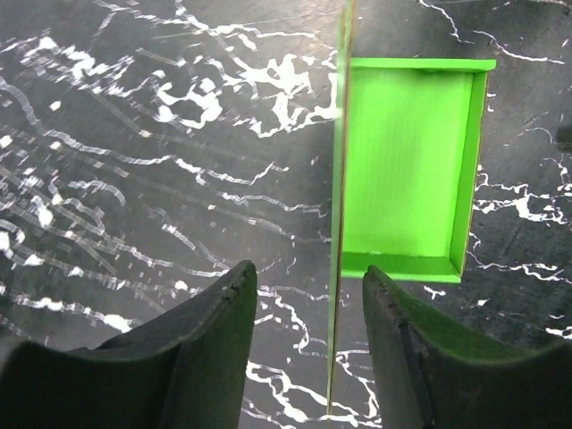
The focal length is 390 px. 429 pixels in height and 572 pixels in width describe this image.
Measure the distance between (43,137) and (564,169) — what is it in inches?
13.25

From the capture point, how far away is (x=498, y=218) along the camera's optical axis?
23.9 cm

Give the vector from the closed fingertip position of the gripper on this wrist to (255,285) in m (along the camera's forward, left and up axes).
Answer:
(0.002, 0.021, -0.008)

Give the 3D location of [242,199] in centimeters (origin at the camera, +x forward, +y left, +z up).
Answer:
(26.3, 2.8, 1.0)

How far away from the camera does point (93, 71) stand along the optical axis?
249 millimetres

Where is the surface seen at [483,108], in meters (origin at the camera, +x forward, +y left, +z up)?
(0.207, -0.110, 0.059)

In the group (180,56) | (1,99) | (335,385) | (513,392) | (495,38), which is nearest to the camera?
(513,392)

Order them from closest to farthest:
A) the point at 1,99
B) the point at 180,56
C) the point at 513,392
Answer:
the point at 513,392 → the point at 180,56 → the point at 1,99

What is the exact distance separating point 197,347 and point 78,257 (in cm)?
26.4

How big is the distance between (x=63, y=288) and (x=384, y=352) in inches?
11.52

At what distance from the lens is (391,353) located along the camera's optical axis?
0.093m

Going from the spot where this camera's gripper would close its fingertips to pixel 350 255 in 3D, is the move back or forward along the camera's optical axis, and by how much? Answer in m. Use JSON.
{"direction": "forward", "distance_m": 0.110}

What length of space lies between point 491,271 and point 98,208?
0.277m

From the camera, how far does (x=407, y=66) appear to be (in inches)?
7.68

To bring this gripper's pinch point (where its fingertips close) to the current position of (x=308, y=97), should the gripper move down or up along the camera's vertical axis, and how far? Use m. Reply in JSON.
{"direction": "up", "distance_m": 0.089}

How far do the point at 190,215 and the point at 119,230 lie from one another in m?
0.056

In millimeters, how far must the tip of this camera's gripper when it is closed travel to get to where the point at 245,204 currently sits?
123

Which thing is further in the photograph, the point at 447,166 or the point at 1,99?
the point at 1,99

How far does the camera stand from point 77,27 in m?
0.241

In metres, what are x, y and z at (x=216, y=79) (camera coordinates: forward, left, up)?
(0.238, 0.041, 0.081)

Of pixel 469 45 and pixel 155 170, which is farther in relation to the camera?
pixel 155 170

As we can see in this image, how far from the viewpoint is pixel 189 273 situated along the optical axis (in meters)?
0.291

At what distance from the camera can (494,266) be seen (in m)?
0.251

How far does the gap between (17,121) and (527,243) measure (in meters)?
0.348

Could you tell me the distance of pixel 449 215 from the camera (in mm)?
241

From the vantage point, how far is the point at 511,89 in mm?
212

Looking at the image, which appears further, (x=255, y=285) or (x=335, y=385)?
(x=335, y=385)
